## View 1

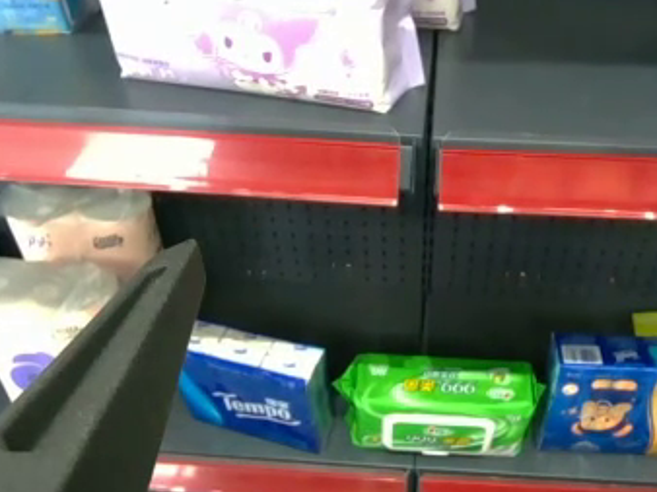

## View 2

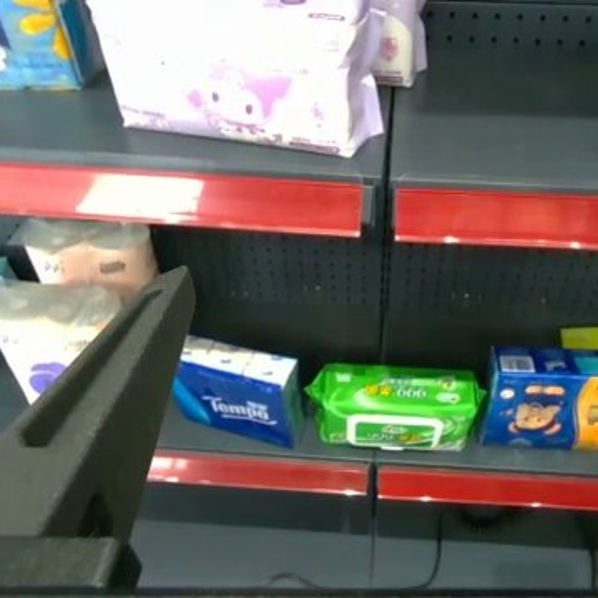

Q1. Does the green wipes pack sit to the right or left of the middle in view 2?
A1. right

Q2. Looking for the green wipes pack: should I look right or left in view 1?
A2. right

